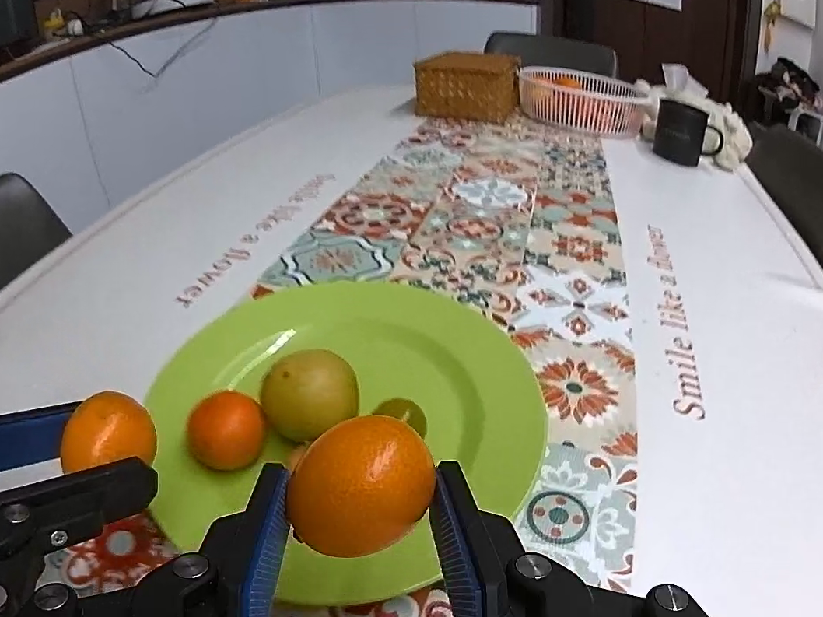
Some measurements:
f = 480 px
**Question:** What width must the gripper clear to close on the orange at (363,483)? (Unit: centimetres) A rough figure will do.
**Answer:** 4 centimetres

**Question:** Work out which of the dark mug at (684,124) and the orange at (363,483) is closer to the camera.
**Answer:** the orange

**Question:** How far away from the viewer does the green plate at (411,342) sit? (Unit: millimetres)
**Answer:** 298 millimetres

